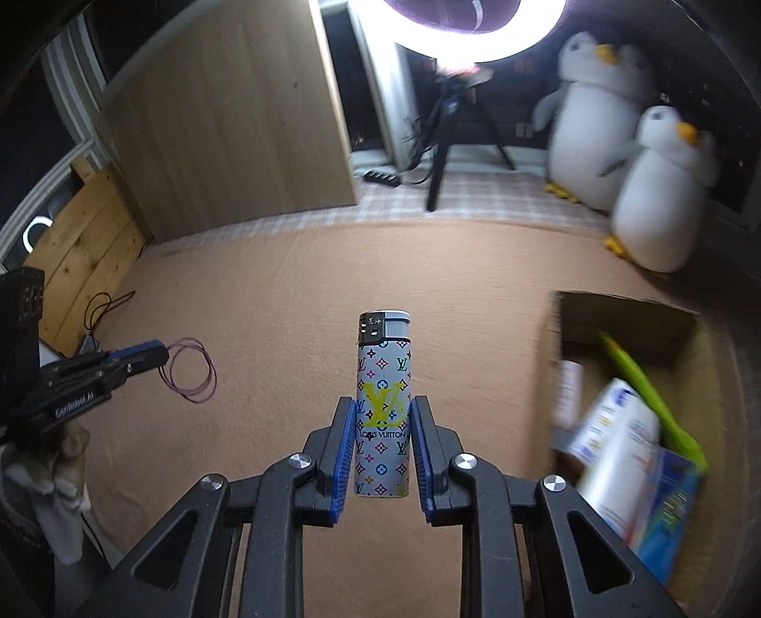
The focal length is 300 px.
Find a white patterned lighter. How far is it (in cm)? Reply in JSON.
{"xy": [381, 466], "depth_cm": 10.3}
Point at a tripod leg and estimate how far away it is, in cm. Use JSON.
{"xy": [450, 106], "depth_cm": 28.6}
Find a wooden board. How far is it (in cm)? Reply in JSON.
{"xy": [226, 127], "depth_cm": 33.2}
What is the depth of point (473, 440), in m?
0.207
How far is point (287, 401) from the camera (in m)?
0.257
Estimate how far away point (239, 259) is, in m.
0.401
